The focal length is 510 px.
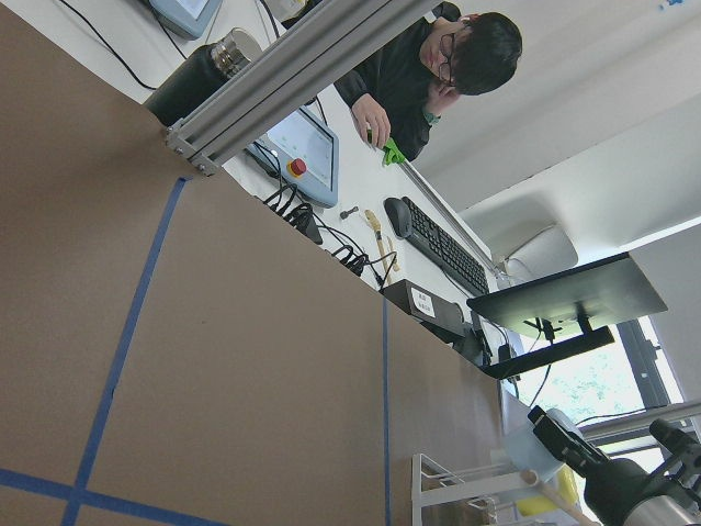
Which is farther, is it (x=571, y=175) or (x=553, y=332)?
(x=571, y=175)

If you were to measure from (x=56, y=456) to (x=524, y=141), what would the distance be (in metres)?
2.371

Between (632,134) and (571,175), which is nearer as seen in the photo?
(632,134)

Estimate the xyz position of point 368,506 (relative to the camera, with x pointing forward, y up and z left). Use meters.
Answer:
(0.625, -0.299, -0.022)

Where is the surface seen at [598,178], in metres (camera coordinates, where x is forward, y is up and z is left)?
(2.287, 0.379, -1.112)

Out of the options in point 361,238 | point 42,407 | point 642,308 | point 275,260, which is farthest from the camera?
point 642,308

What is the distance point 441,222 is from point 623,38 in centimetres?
133.2

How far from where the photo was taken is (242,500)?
0.487 meters

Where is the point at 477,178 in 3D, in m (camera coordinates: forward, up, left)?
(2.478, 0.410, -0.618)

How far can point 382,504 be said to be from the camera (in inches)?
25.46

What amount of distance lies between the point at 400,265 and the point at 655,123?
150.9 cm

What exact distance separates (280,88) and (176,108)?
168 mm

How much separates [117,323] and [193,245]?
0.444 feet

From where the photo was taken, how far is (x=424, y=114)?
1.559 meters

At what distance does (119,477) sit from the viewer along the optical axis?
15.94 inches

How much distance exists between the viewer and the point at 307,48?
1.614 feet

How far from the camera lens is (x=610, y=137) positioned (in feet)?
6.925

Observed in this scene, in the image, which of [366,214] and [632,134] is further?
[632,134]

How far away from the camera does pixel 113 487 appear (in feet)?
1.308

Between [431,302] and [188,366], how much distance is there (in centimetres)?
67.9

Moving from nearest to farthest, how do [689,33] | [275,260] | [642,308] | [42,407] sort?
1. [42,407]
2. [275,260]
3. [642,308]
4. [689,33]

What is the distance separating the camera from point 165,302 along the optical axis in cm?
50.6

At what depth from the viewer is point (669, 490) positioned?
504mm
